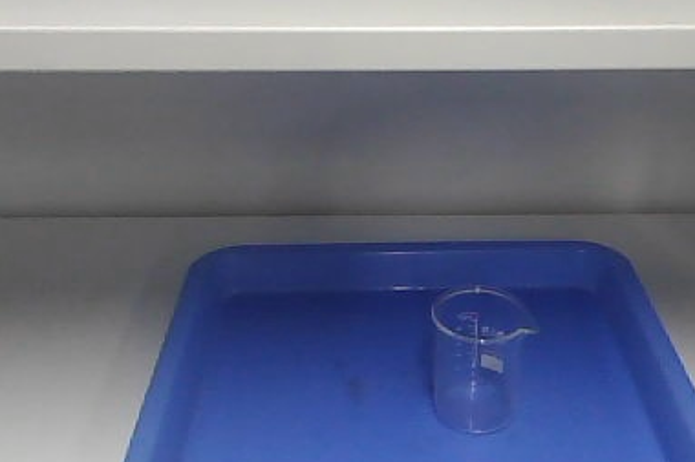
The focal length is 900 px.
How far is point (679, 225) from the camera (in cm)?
79.1
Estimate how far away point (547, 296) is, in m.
0.69
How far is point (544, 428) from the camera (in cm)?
56.0
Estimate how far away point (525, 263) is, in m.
0.69
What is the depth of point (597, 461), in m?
0.53
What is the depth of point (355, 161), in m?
0.80
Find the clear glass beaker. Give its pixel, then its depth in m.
(472, 380), 0.589 m
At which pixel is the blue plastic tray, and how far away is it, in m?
(282, 382), 0.596 m
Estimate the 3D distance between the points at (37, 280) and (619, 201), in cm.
50.1
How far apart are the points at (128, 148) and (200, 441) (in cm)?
32.8
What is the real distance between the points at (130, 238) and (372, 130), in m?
0.23
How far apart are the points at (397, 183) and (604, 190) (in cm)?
18.7
